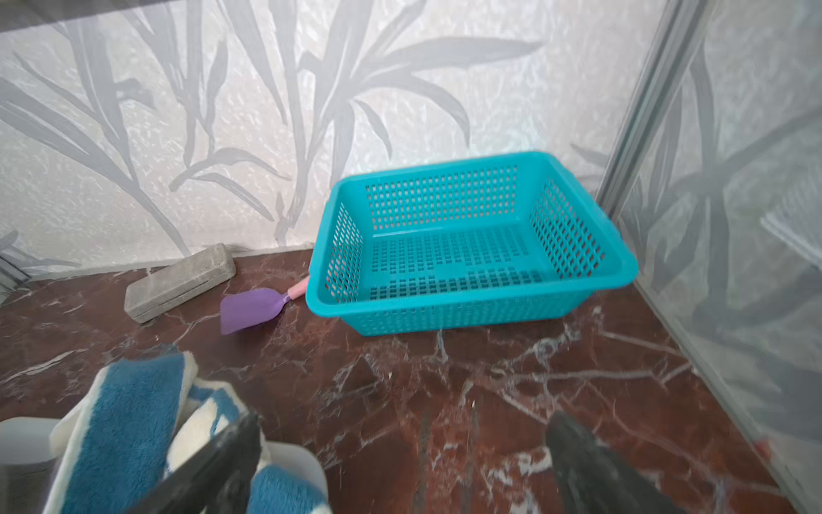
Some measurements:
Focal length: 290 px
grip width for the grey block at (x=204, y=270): 6.8 cm
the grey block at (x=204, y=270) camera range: 48.8 cm
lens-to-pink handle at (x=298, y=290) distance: 45.5 cm
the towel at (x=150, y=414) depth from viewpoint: 20.7 cm
